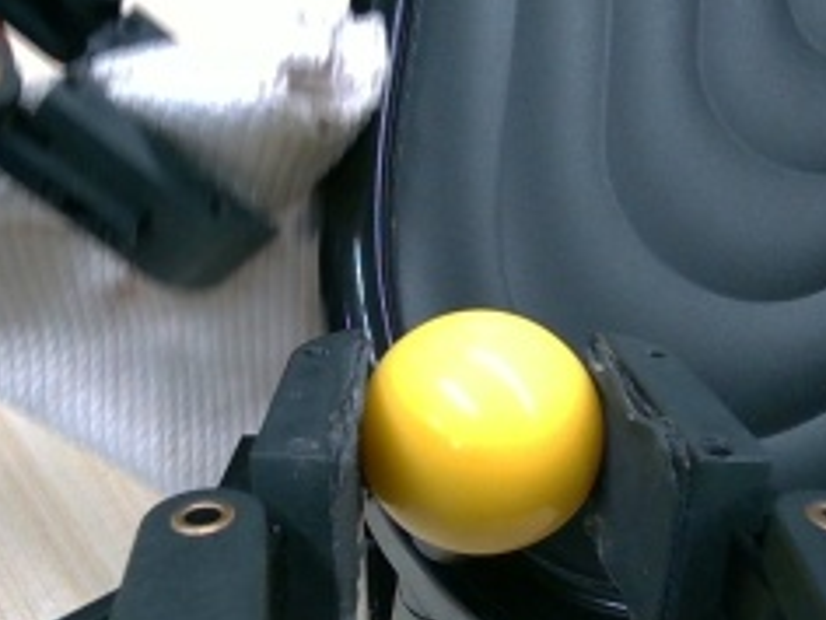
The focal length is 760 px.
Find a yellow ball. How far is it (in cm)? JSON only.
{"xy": [481, 422], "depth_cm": 8.9}
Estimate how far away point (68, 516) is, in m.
0.23
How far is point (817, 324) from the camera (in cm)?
14.8
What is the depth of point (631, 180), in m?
0.16
